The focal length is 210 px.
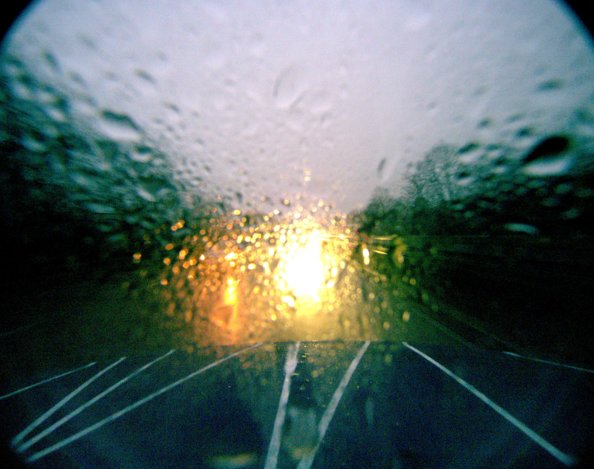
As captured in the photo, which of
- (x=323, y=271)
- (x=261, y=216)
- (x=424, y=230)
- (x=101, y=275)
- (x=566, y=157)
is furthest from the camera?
(x=261, y=216)

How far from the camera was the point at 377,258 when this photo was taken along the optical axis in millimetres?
11367

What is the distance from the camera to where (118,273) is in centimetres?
1118

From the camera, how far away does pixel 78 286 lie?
864 centimetres

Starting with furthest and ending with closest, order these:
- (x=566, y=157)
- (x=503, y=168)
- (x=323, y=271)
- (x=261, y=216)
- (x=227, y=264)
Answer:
(x=261, y=216), (x=503, y=168), (x=566, y=157), (x=227, y=264), (x=323, y=271)

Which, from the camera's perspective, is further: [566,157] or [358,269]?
[566,157]

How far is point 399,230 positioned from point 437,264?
143 feet

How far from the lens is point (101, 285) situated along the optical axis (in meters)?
8.53

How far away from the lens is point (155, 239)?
67.0ft

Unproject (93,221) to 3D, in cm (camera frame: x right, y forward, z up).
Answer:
(-1444, 1473, 106)

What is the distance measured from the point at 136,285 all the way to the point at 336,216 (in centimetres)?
1904

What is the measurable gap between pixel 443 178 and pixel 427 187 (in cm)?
431

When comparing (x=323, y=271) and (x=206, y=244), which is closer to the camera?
(x=323, y=271)

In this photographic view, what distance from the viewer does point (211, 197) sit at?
3990 centimetres

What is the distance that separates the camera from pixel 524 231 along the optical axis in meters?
19.4

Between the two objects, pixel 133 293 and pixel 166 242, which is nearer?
pixel 133 293

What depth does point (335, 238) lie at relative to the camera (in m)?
28.7

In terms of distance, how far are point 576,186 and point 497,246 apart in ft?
64.2

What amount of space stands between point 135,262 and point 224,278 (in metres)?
7.65

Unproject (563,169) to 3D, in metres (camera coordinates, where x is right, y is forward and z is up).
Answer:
(19.51, 15.35, 4.98)

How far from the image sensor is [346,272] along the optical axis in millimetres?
9004

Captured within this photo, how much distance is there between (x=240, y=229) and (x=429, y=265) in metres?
43.4

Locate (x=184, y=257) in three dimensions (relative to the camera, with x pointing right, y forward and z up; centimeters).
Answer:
(-1021, 1875, -185)
